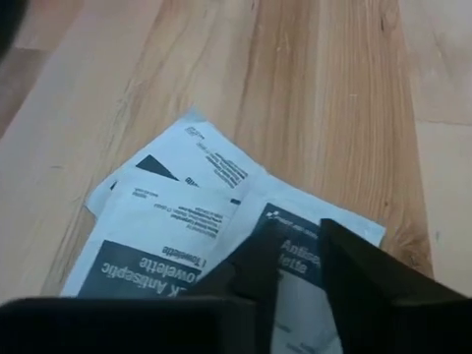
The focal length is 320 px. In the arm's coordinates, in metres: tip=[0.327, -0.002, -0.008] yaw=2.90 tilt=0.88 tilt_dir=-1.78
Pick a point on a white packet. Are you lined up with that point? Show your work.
White packet: pixel (192, 155)
Spot straight below the gripper: (301, 235)
Offset right in the image: about -0.041 m
Offset up in the image: about 0.034 m
Image right, in the arm's axes = (cos(yaw), sin(yaw)) = (cos(2.90), sin(2.90)) = (-0.971, 0.239)
Image up, in the arm's axes = (-sin(yaw), cos(yaw)) = (-0.239, -0.971)
Move = offset right * image right + offset up * image up = -0.041 * (-0.971, 0.239) + 0.034 * (-0.239, -0.971) = (0.032, -0.043) m
Target = tip + move = (0.327, -0.002) + (0.032, -0.043) = (0.359, -0.045) m
Length of the move = sqrt(0.032^2 + (-0.043)^2) = 0.054 m
Lined up (within 0.02 m)? 0.054 >= 0.02, so no
